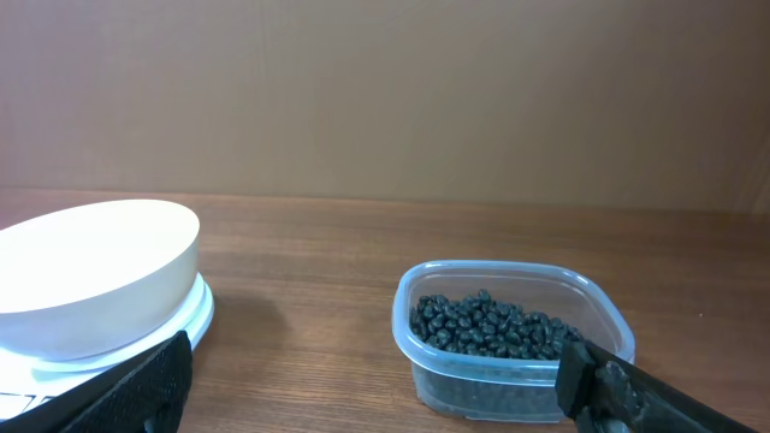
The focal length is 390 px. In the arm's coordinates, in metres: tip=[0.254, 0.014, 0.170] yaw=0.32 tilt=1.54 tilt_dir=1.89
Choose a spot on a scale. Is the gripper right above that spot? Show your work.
Scale: pixel (36, 379)
Where the gripper would land: below the image
Offset right in the image ≈ -0.251 m
Offset up in the image ≈ 0.130 m
Image right, in the arm's axes = (cos(yaw), sin(yaw)) = (cos(0.32), sin(0.32)) = (0.949, 0.315)
Image up, in the arm's axes = (-sin(yaw), cos(yaw)) = (-0.315, 0.949)
Move = offset right · image right + offset up · image up = -0.251 · (0.949, 0.315) + 0.130 · (-0.315, 0.949) = (-0.279, 0.044) m
Target = tip + move = (0.254, 0.014) + (-0.279, 0.044) = (-0.025, 0.058) m
Distance to move = √((-0.279)² + 0.044²) = 0.282 m
Lined up (within 0.02 m)? 0.282 ≥ 0.02, so no
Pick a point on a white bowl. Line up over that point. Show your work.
White bowl: pixel (100, 259)
Where the gripper would land: below the image
Offset right in the image ≈ -0.266 m
Offset up in the image ≈ 0.238 m
Image right, in the arm's axes = (cos(yaw), sin(yaw)) = (cos(0.32), sin(0.32)) = (0.949, 0.315)
Image up, in the arm's axes = (-sin(yaw), cos(yaw)) = (-0.315, 0.949)
Move = offset right · image right + offset up · image up = -0.266 · (0.949, 0.315) + 0.238 · (-0.315, 0.949) = (-0.327, 0.142) m
Target = tip + move = (0.254, 0.014) + (-0.327, 0.142) = (-0.073, 0.156) m
Distance to move = √((-0.327)² + 0.142²) = 0.357 m
Lined up to begin with (within 0.02 m)? 0.357 ≥ 0.02, so no
